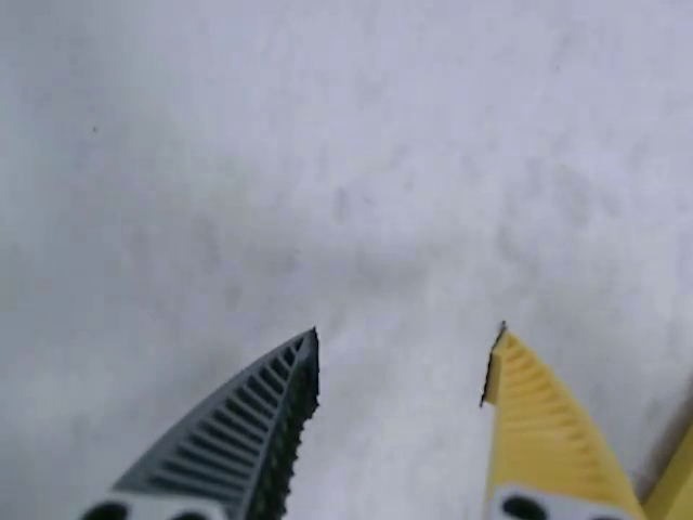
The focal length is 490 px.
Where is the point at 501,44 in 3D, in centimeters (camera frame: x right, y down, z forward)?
(4.8, -6.8, 15.3)

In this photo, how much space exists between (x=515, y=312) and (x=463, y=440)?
41 mm

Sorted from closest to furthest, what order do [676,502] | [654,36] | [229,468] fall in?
1. [229,468]
2. [676,502]
3. [654,36]

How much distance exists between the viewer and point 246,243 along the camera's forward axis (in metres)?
0.148

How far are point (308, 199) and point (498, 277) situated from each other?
0.063 metres

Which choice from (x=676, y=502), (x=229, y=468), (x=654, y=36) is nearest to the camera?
(x=229, y=468)

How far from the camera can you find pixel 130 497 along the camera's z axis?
76 millimetres

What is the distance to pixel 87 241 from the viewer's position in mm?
147

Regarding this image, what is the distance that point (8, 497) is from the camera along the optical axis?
0.142m

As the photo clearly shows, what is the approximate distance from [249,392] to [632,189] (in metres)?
0.129

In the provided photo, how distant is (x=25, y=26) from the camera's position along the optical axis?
0.495ft

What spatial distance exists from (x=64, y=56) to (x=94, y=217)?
51mm

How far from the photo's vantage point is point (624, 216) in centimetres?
15.1

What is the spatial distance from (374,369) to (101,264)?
8.7 cm

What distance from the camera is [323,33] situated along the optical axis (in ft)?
0.500

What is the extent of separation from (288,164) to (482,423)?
9.7 cm

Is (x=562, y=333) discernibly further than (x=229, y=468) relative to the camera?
Yes

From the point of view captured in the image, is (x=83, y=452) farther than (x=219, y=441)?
Yes

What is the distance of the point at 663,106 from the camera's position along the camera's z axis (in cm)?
15.3

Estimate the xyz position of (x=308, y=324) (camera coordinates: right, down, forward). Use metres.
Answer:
(-0.012, 0.019, 0.147)

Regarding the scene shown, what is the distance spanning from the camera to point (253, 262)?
14.8 cm

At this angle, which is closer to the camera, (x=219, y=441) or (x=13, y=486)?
(x=219, y=441)

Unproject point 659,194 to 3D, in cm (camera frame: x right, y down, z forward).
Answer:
(9.7, -2.1, 15.1)
